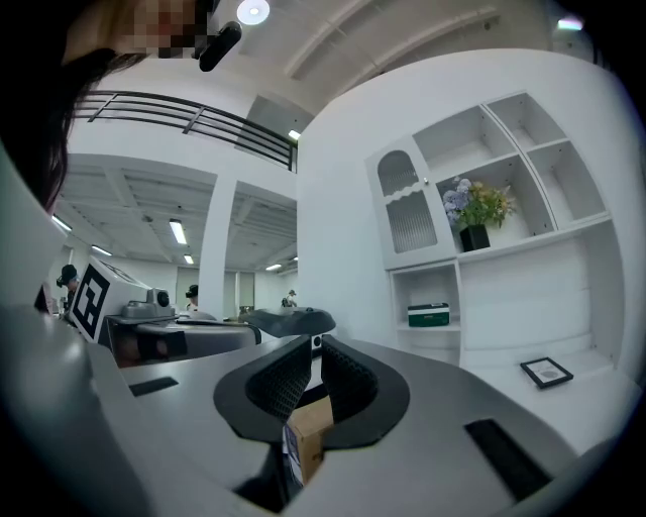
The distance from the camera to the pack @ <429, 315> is 1.6ft.
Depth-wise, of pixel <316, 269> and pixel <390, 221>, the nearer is pixel <390, 221>.
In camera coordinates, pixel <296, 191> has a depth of 6.3ft.
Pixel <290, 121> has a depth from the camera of 7.6ft.
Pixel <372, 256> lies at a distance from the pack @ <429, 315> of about 1.8ft.
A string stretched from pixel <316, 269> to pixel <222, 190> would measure 4.0ft.
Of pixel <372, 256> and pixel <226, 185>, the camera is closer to pixel <372, 256>.
